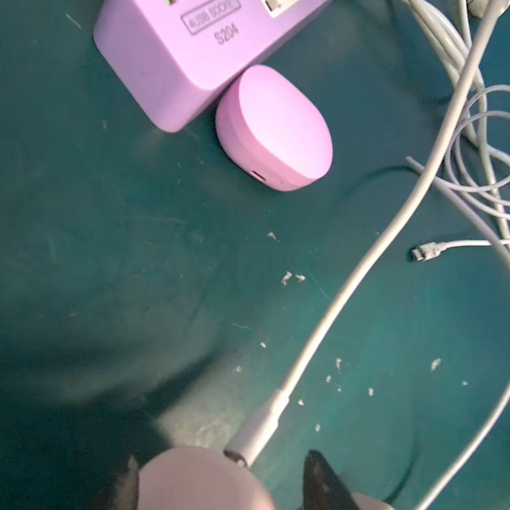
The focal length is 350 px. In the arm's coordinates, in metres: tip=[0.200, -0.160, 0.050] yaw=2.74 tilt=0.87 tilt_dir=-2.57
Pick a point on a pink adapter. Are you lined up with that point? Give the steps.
Pink adapter: at (204, 495)
Going straight down, the gripper lands at: (220, 460)
Error right in the image ≈ -0.008 m
Error up in the image ≈ -0.005 m
Image right, in the arm's axes = (cos(yaw), sin(yaw)) = (cos(2.74), sin(2.74)) = (-0.920, 0.391)
Image up, in the arm's axes = (-sin(yaw), cos(yaw)) = (-0.391, -0.920)
Move = error right × image right + error up × image up = -0.008 × (-0.920, 0.391) + (-0.005) × (-0.391, -0.920) = (0.009, 0.001) m
Goal = tip + move = (0.200, -0.160) + (0.009, 0.001) = (0.209, -0.159) m
Distance to move = √(0.009² + 0.001²) = 0.009 m
Lined up (within 0.02 m)? 0.009 < 0.02, so yes
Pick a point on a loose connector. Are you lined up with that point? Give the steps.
Loose connector: at (424, 251)
Going straight down, the gripper lands at: (220, 460)
Error right in the image ≈ 0.195 m
Error up in the image ≈ 0.087 m
Image right, in the arm's axes = (cos(yaw), sin(yaw)) = (cos(2.74), sin(2.74)) = (-0.920, 0.391)
Image up, in the arm's axes = (-sin(yaw), cos(yaw)) = (-0.391, -0.920)
Move = error right × image right + error up × image up = 0.195 × (-0.920, 0.391) + 0.087 × (-0.391, -0.920) = (-0.213, -0.004) m
Goal = tip + move = (0.200, -0.160) + (-0.213, -0.004) = (-0.013, -0.164) m
Distance to move = √((-0.213)² + (-0.004)²) = 0.213 m
Lined up (within 0.02 m)? 0.213 ≥ 0.02, so no
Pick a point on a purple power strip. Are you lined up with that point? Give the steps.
Purple power strip: at (187, 43)
Going straight down, the gripper lands at: (220, 460)
Error right in the image ≈ -0.009 m
Error up in the image ≈ 0.124 m
Image right, in the arm's axes = (cos(yaw), sin(yaw)) = (cos(2.74), sin(2.74)) = (-0.920, 0.391)
Image up, in the arm's axes = (-sin(yaw), cos(yaw)) = (-0.391, -0.920)
Move = error right × image right + error up × image up = -0.009 × (-0.920, 0.391) + 0.124 × (-0.391, -0.920) = (-0.040, -0.118) m
Goal = tip + move = (0.200, -0.160) + (-0.040, -0.118) = (0.160, -0.278) m
Distance to move = √((-0.040)² + (-0.118)²) = 0.125 m
Lined up (within 0.02 m)? 0.125 ≥ 0.02, so no
